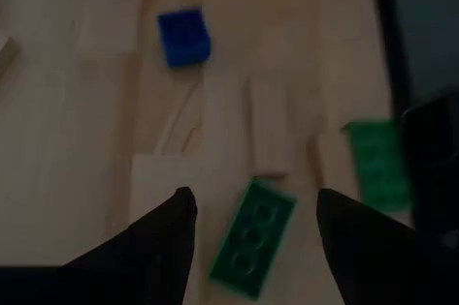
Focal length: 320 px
Q1. Using top-left origin pixel coordinates, which of the blue brick located at [182, 37] or the green studded brick located at [252, 240] has the minimum vertical coordinate?
A1. the blue brick

Q2. In image pixels, stepping by dx = x of the green studded brick located at [252, 240] minus x of the blue brick located at [182, 37] moves you which way, left or right?
A2. right

Q3. To move the blue brick located at [182, 37] onto the spot of the green studded brick located at [252, 240] by the shortest path, which way does it go in the image, left or right?
A3. right

